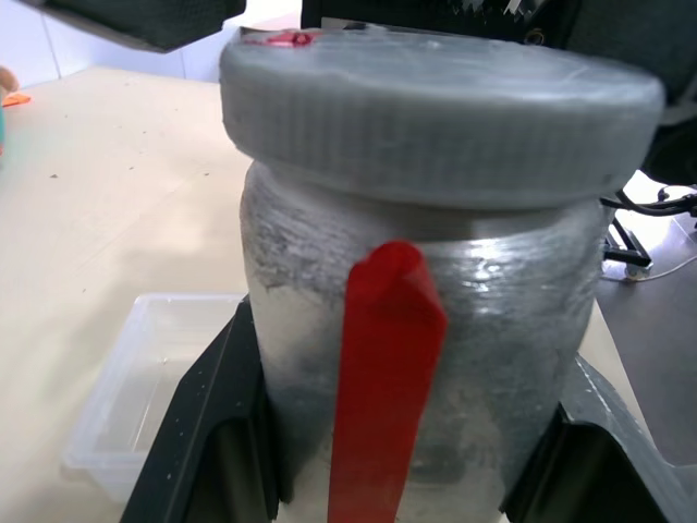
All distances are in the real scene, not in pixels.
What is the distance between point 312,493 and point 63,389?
24.5cm

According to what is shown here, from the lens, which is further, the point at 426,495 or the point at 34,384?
the point at 34,384

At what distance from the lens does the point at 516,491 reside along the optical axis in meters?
0.067

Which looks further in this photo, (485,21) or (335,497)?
(485,21)

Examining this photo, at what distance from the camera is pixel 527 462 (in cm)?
6.4

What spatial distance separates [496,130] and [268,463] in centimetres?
5.7

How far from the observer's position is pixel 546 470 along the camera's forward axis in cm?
6.3

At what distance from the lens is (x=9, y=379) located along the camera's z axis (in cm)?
25.1

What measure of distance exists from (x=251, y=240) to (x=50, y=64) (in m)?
0.798

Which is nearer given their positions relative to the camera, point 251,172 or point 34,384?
point 251,172

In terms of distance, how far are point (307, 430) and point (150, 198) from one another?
0.423 m

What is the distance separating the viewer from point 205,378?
0.209 ft

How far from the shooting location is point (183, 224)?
0.394 m

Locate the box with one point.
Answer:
(147, 381)

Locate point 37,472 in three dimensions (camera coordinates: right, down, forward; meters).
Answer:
(-0.152, 0.102, 0.207)

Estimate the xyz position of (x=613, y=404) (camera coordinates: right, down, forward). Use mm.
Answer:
(40, 21, 64)

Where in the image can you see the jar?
(425, 327)

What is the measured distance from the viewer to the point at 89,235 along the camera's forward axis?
37.3 cm

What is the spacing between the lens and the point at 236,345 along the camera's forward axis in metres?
0.069
